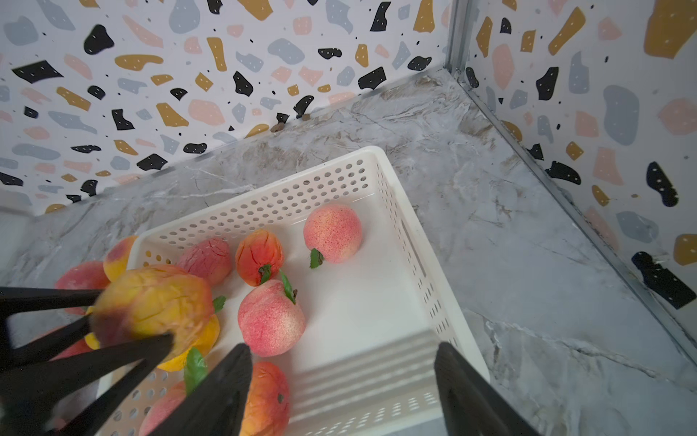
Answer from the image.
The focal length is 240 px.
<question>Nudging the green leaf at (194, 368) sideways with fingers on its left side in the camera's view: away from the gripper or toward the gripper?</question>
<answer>toward the gripper</answer>
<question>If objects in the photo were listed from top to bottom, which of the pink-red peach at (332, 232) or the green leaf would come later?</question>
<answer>the green leaf</answer>
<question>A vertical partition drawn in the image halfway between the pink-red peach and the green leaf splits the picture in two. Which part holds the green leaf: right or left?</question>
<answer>left</answer>
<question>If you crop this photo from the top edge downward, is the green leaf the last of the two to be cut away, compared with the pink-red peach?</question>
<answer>yes</answer>
